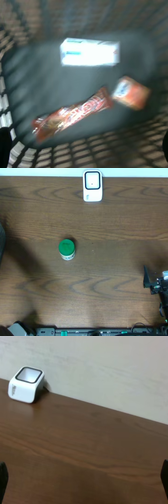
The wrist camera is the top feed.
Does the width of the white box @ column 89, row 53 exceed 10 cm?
no
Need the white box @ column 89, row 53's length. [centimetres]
Estimated 14.3 cm.
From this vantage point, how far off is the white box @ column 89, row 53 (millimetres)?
Depth: 352 mm.
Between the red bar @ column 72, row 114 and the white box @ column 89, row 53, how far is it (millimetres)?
Best guess: 145 mm.
